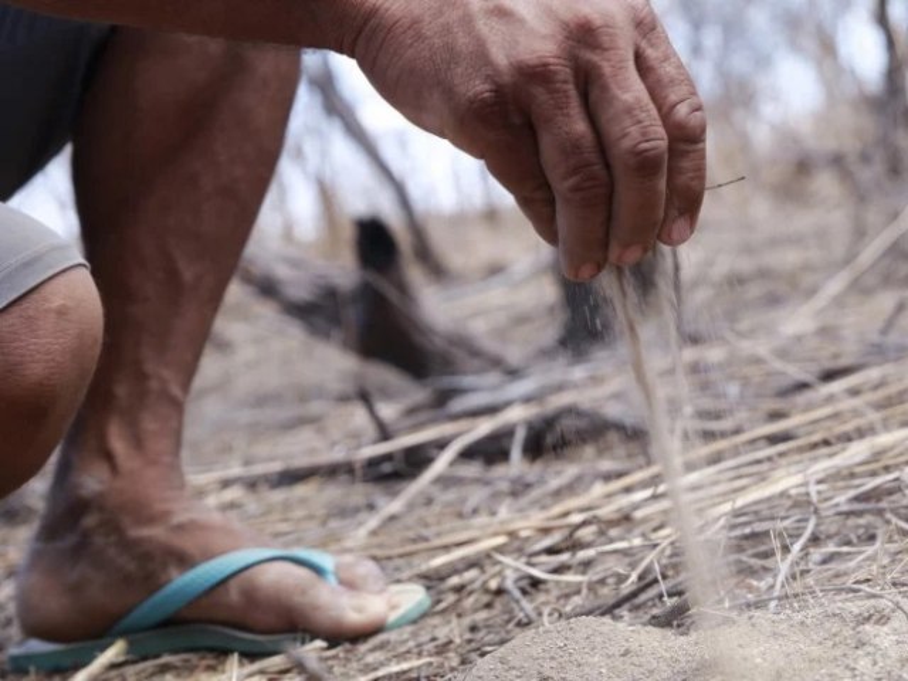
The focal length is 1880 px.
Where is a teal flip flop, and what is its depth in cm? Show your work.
Location: (203, 637)
Edge pixels: (7, 657), (422, 586)
Apparent size = √((422 − 7)² + (657 − 586)²) = 421 px
Real size ≈ 26.6 cm
Depth = focal length × real size ÷ apparent size = 1880 × 26.6 ÷ 421 = 118.8 cm
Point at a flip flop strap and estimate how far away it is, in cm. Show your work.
Location: (214, 578)
Edge pixels: (107, 634), (331, 555)
Apparent size = √((331 − 107)² + (634 − 555)²) = 238 px
Real size ≈ 14.9 cm
Depth = focal length × real size ÷ apparent size = 1880 × 14.9 ÷ 238 = 117.7 cm
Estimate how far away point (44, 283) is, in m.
0.987
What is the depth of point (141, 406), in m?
1.219
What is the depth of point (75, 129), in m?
1.257
